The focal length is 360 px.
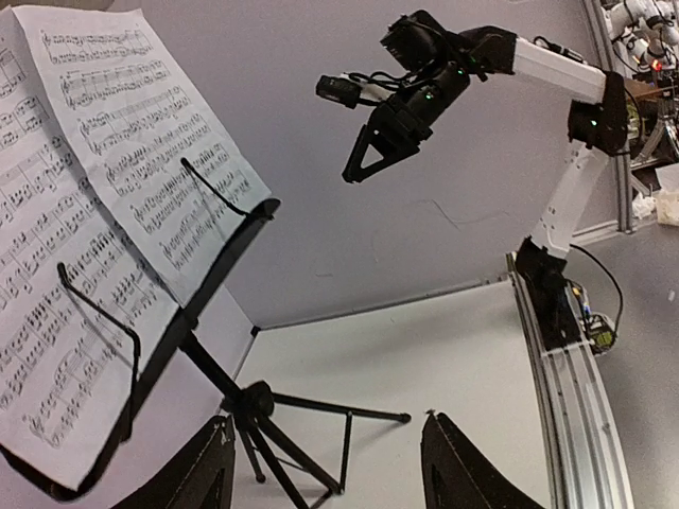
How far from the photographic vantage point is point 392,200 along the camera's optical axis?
0.769 meters

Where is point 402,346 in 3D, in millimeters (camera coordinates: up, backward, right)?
(-207, -740, 156)

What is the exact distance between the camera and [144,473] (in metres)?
0.586

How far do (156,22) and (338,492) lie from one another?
0.989 metres

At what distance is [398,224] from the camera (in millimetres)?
795

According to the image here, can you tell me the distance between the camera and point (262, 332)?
1.023 meters

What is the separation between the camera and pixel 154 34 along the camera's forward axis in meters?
0.355

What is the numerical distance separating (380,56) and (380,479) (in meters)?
0.738

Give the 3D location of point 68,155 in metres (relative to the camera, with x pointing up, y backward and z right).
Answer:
(0.074, -0.229, -0.207)

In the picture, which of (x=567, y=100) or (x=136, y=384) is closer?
(x=136, y=384)

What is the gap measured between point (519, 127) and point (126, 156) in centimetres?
67.1

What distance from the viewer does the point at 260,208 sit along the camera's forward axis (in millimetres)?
422

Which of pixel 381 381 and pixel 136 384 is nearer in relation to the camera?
pixel 136 384

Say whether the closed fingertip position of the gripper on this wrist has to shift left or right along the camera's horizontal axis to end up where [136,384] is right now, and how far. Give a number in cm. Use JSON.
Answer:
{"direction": "left", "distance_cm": 13.0}

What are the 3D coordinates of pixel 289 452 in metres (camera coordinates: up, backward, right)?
(-0.271, -0.429, -0.053)

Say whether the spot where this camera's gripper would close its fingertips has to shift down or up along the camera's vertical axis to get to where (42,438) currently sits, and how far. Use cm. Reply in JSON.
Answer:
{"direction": "down", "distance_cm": 6.2}

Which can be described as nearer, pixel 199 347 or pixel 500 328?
pixel 199 347

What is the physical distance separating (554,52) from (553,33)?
0.601ft

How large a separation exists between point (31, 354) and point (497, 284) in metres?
0.811

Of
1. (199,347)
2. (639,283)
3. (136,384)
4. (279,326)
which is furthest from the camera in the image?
(279,326)

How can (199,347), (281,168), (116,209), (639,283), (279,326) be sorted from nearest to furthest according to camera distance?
1. (116,209)
2. (199,347)
3. (639,283)
4. (281,168)
5. (279,326)

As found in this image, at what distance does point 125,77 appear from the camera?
300mm

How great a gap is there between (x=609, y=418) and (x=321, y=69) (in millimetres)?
774

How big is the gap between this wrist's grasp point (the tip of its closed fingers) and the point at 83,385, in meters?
0.193

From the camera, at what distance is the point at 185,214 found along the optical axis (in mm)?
327

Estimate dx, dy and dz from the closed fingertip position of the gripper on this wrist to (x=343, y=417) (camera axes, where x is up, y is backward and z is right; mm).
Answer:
(-273, -556, 28)

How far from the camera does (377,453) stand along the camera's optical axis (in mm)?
548
